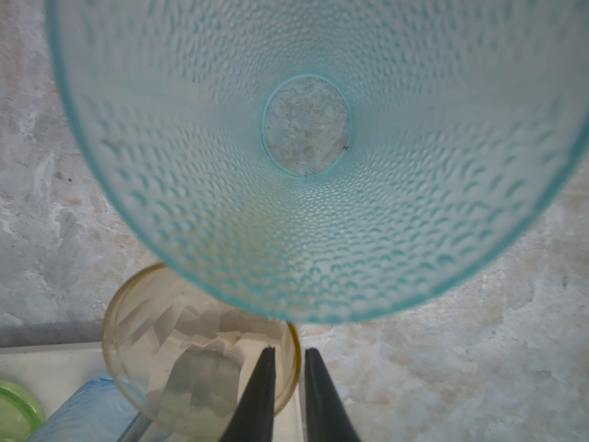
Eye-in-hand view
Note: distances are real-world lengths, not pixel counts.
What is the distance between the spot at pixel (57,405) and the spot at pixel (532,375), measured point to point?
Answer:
370 millimeters
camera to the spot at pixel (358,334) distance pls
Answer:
179 millimeters
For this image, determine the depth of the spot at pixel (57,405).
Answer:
201 millimeters
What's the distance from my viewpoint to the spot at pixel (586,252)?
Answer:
158 millimeters
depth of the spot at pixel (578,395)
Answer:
183 millimeters
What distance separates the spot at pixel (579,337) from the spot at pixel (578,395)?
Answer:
47 millimeters
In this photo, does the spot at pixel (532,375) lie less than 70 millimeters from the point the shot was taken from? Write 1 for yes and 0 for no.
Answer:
0
